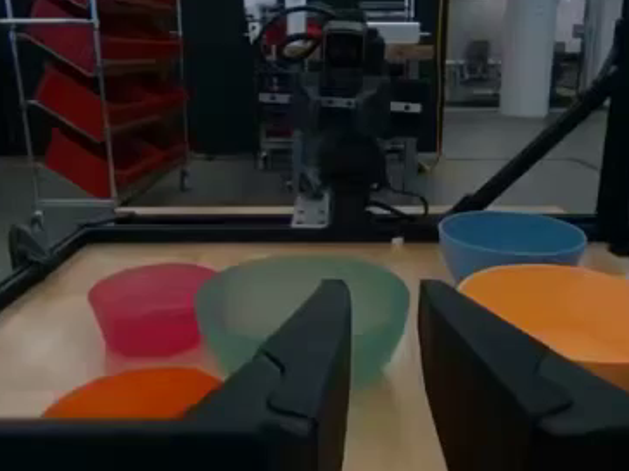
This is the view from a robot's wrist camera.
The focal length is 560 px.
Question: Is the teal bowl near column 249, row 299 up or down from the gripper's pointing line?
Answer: down

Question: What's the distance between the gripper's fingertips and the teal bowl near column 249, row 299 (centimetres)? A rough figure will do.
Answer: approx. 39 cm

